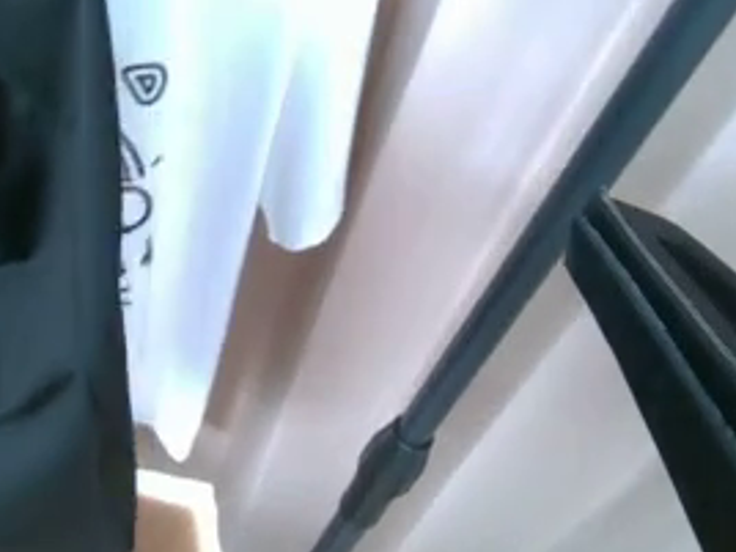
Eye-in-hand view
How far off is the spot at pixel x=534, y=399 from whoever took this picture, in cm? That's 82.0 cm.
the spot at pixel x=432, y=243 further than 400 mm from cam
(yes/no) Yes
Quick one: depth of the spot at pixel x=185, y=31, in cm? 63.9 cm from the camera.
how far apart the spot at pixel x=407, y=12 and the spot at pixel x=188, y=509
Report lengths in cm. Looks like 87.7 cm.
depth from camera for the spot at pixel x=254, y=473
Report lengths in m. That's 1.184 m.
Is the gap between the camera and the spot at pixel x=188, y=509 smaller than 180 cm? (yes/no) Yes
